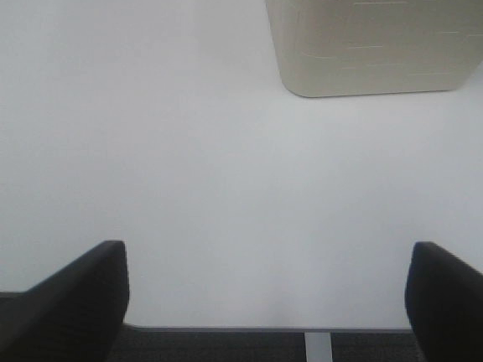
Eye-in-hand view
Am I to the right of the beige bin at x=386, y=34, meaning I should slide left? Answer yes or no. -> No.
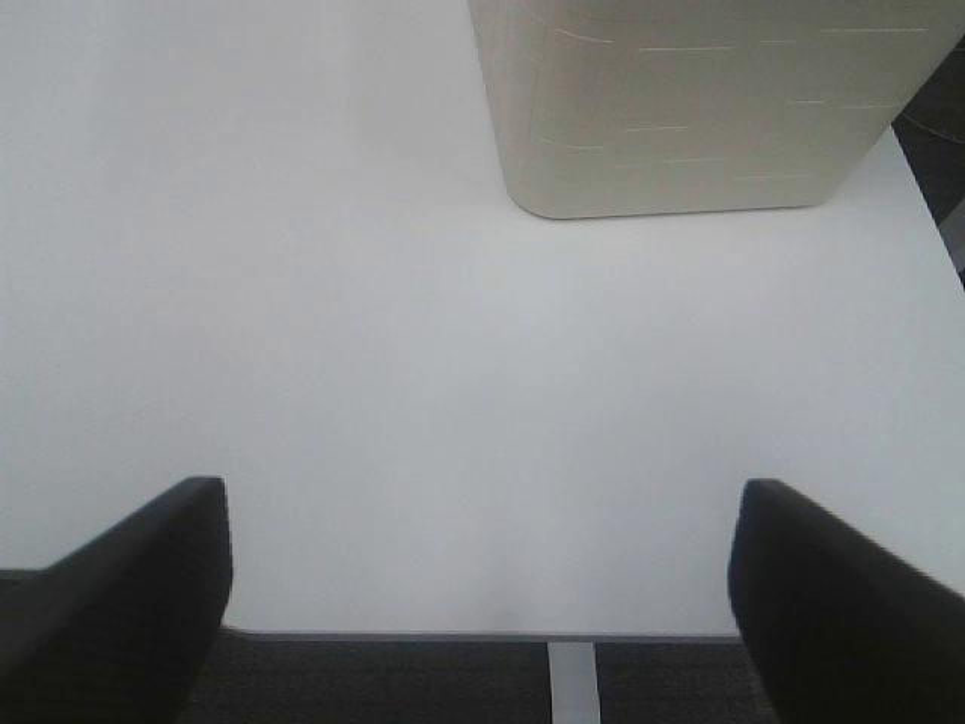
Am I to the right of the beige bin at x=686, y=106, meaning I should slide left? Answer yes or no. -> No.
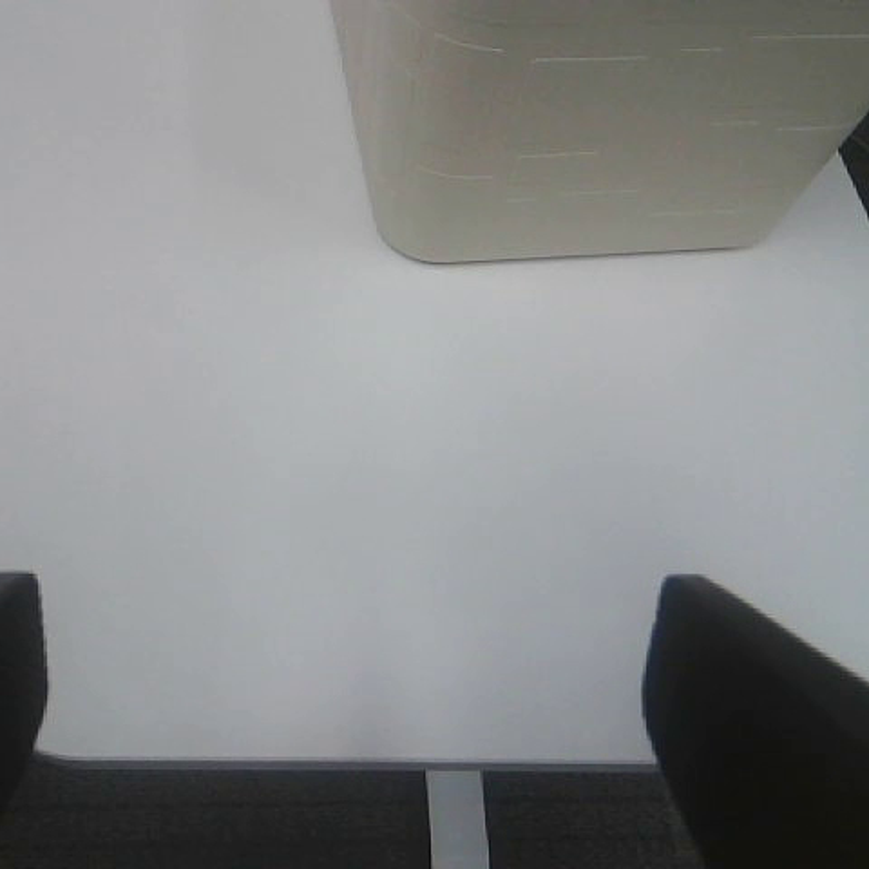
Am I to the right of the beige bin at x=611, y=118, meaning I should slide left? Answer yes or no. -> No.
